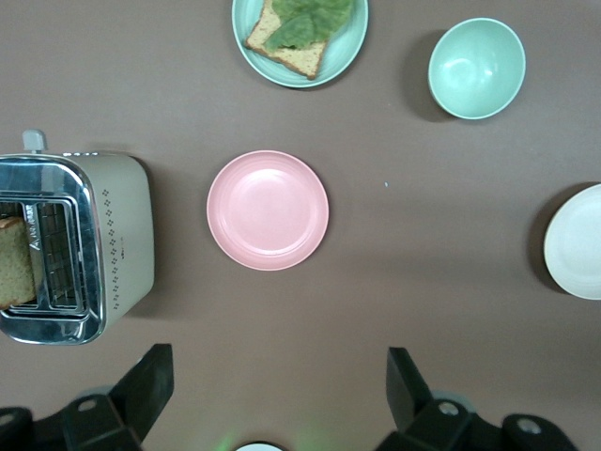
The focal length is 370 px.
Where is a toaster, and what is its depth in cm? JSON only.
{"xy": [82, 202], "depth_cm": 43.9}
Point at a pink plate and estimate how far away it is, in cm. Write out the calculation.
Position in the image: (268, 211)
Opposite edges: (208, 210), (328, 210)
Apparent size = 328 − 208 = 120 px
Physical size ≈ 19.9 cm
Distance = focal length × physical size ÷ apparent size = 370 × 19.9 ÷ 120 = 61.4 cm
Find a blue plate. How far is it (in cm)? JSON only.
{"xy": [343, 47], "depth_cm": 54.7}
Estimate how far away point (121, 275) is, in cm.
51.0
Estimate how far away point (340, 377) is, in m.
0.675
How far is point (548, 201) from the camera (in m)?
0.597
